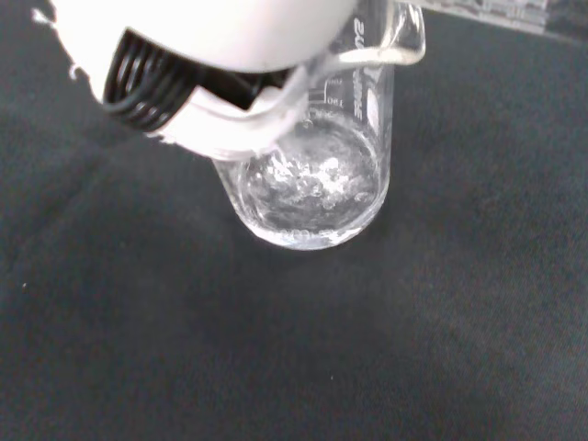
range to pixel (514,106) = 23.8cm
sensor-to-pixel (485,302) distance = 19.8cm
pixel (436,393) depth value = 18.5cm
pixel (12,389) depth from viewpoint = 20.3cm
distance from pixel (393,203) to pixel (514,106) = 6.9cm
pixel (176,221) distance from pixel (436,393) = 11.9cm
pixel (176,221) distance to camera = 23.0cm
